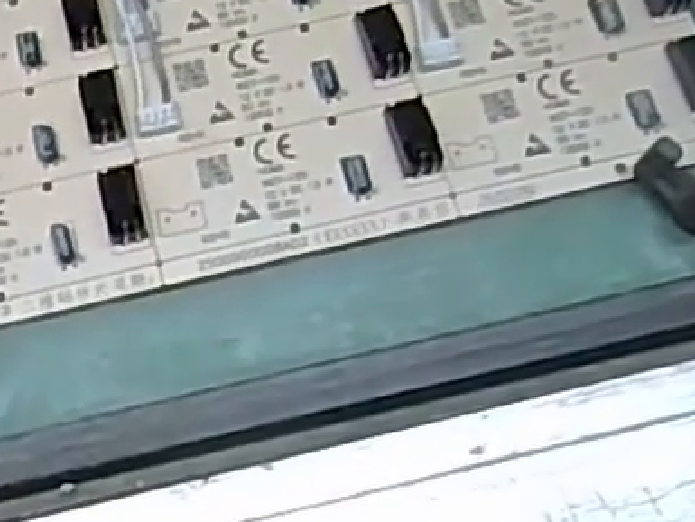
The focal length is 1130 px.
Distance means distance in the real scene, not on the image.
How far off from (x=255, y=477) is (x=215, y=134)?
0.07 meters

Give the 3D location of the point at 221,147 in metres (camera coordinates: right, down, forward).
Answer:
(-0.028, -0.025, 0.248)

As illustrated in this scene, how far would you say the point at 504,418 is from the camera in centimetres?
23.2

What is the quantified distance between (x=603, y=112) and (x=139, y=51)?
0.10 metres

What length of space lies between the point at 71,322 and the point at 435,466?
80 mm

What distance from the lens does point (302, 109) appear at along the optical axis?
25.2cm

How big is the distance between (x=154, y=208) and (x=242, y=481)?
6.1 centimetres

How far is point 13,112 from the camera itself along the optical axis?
0.810ft

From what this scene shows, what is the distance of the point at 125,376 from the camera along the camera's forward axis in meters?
0.23

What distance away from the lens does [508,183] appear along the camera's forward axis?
251mm

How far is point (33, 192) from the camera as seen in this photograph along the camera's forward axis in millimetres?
243

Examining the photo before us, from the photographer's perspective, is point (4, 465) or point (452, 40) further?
point (452, 40)

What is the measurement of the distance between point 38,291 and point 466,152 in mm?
98

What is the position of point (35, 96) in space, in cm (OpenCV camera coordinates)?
(-7.1, -3.7, 24.8)

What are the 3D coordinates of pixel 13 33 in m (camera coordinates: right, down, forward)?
(-0.078, -0.053, 0.252)

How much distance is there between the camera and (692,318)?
0.23 meters

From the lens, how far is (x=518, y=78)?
258 millimetres

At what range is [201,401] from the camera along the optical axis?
0.735ft

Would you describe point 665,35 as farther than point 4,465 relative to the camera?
Yes
